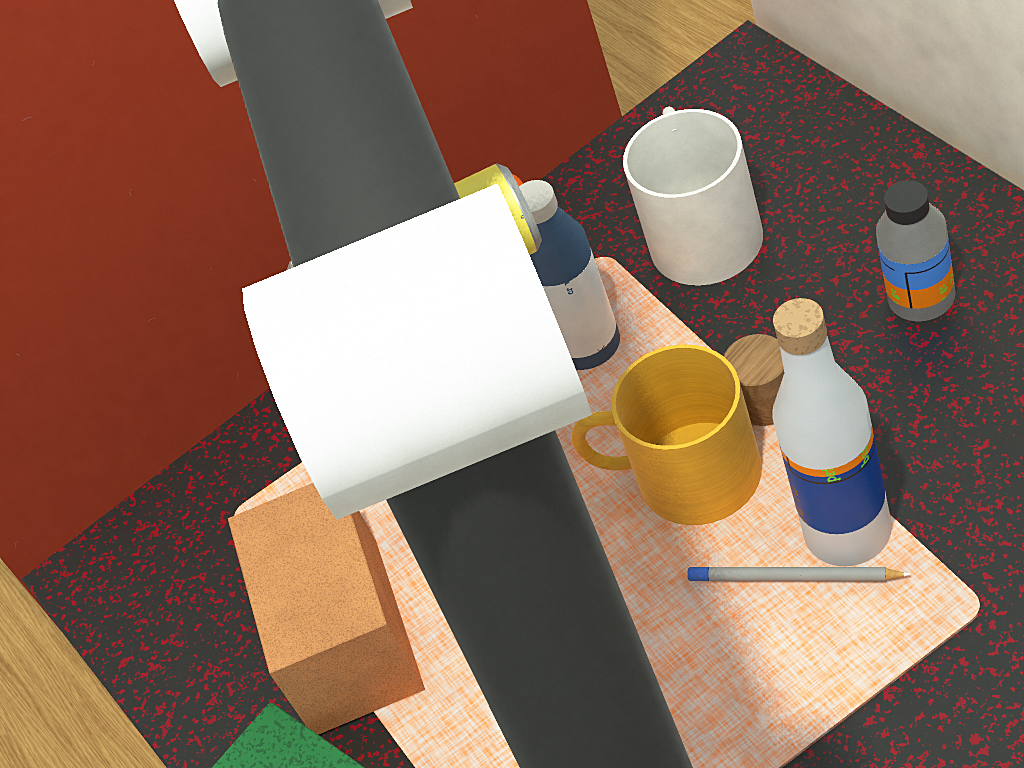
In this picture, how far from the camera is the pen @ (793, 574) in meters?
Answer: 1.36
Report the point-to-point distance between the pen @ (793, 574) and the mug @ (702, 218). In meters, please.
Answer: 0.29
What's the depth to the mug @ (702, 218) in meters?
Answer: 1.49
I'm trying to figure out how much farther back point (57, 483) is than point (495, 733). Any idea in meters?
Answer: 0.56
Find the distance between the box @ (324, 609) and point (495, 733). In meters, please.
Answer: 0.14
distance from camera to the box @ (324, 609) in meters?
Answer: 1.34
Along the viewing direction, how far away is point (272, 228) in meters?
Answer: 1.91
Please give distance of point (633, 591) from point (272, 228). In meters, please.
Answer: 0.67
